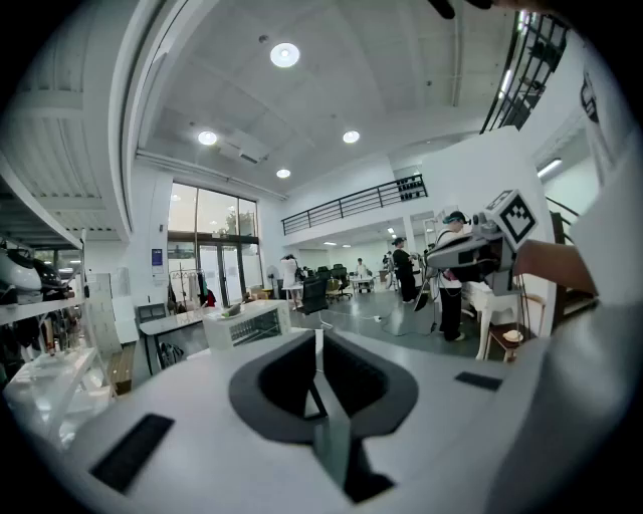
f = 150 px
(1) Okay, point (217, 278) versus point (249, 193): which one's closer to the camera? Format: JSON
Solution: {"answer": "point (217, 278)"}
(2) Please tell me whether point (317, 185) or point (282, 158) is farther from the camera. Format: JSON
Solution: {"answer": "point (317, 185)"}
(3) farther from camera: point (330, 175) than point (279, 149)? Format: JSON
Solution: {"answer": true}
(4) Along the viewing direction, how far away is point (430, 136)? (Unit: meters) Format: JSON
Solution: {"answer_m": 3.74}
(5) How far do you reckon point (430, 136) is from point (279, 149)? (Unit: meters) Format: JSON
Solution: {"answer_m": 5.47}
